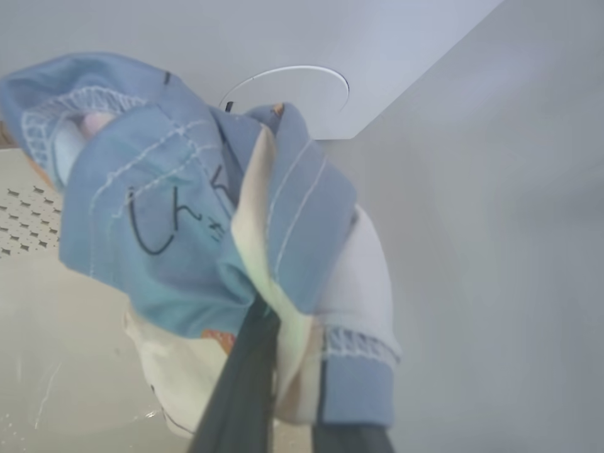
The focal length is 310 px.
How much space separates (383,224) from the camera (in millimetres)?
390

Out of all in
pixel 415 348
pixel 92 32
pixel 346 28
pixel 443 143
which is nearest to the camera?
pixel 92 32

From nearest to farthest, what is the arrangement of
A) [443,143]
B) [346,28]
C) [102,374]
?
1. [346,28]
2. [102,374]
3. [443,143]

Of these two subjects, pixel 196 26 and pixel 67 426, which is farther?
pixel 67 426

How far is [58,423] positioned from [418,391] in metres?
0.35

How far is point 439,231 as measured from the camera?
0.42 metres

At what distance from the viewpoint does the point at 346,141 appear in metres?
0.40

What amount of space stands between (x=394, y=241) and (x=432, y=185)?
11.3 cm

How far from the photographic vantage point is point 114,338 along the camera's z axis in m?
0.26

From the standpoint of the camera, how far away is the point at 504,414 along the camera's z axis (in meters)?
0.37

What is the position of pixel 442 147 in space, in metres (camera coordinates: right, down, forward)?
(0.210, -0.117, 0.460)

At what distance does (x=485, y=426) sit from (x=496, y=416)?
0.86 inches

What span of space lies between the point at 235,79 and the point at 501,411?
1.561 ft

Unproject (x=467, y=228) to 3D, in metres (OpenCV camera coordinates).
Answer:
(0.237, 0.003, 0.437)

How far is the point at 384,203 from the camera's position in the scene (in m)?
0.40

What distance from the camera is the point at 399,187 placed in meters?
0.41

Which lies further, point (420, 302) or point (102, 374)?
point (420, 302)

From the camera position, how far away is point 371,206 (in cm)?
39.4

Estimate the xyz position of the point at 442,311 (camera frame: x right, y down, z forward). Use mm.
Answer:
(179, 109, 383)

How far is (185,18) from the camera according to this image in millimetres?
156

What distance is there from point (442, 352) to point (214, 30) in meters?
0.40

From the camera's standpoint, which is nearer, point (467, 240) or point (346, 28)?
point (346, 28)

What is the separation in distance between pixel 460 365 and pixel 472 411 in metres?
0.06
